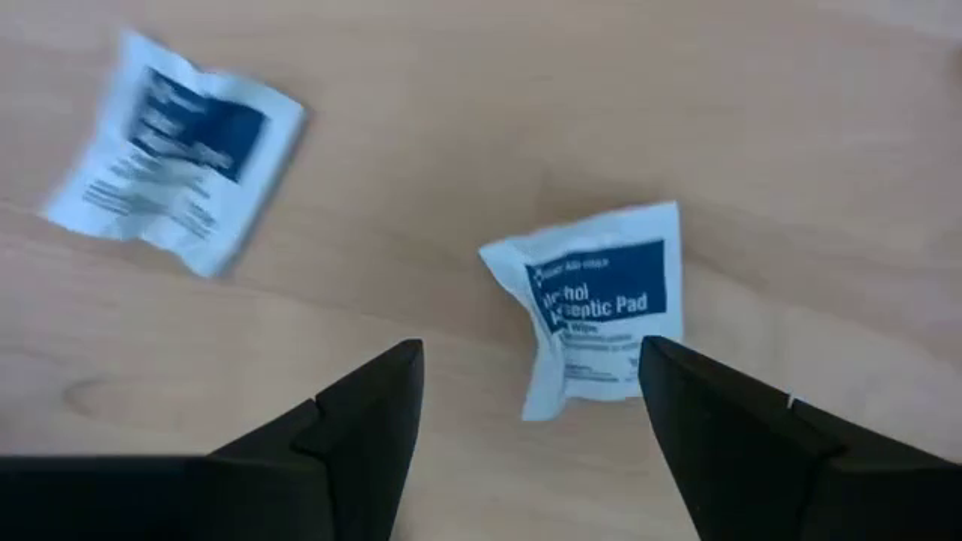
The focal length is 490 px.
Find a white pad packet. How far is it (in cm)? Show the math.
Position in the image: (602, 307)
Edges: (576, 221), (622, 398)
Span in pixels = sqrt((622 - 576)**2 + (398 - 221)**2) = 183 px
Actual span ~ 4.8 cm
Distance = focal length * actual span / span in pixels = 490 * 4.8 / 183 = 12.9 cm
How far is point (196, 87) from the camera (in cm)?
11.4
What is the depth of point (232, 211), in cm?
12.0
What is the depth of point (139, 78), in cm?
11.4
